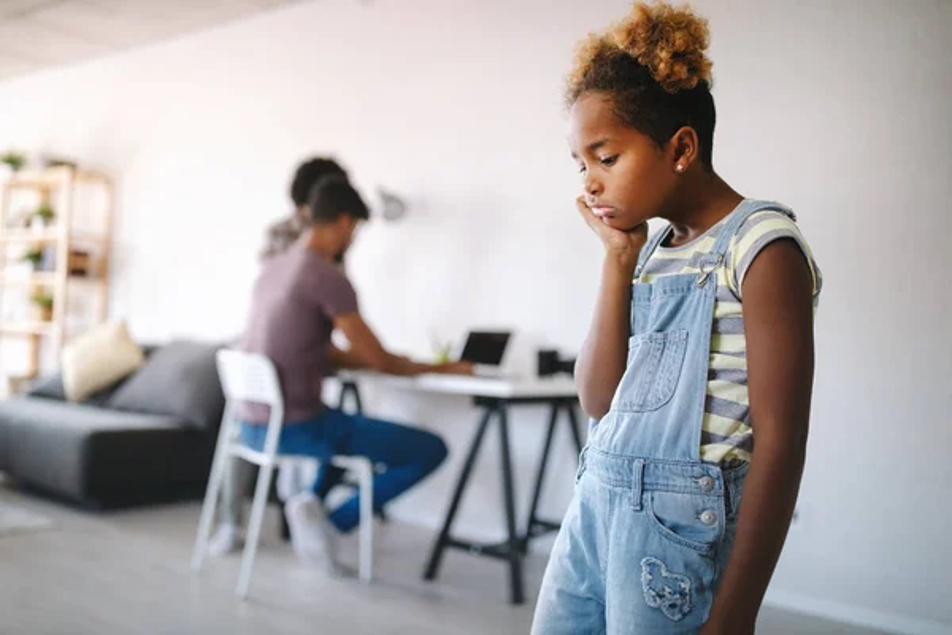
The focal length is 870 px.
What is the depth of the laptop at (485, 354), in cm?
336.9
